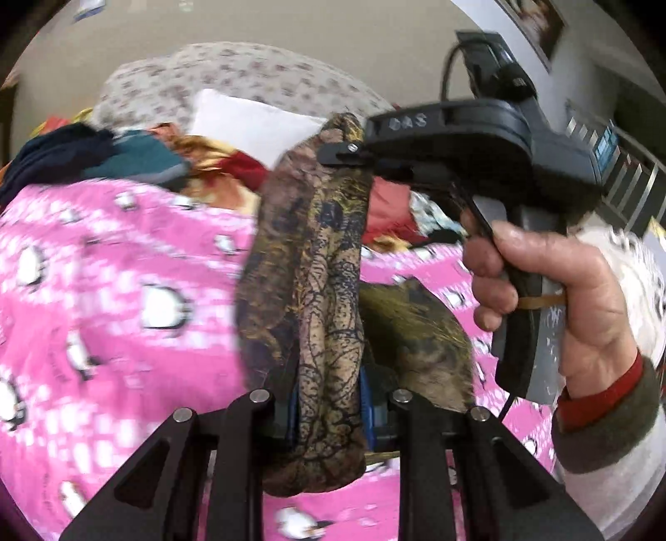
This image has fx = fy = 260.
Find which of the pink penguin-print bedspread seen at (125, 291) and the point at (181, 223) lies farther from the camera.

It's the point at (181, 223).

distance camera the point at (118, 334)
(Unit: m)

0.166 meters or so.

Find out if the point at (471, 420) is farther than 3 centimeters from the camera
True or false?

True

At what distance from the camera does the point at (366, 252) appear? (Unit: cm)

Maybe 54.0 centimeters.

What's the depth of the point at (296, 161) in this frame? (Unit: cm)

13.8 centimeters, roughly.

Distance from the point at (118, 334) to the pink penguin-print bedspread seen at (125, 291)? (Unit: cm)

approx 3.9 centimeters

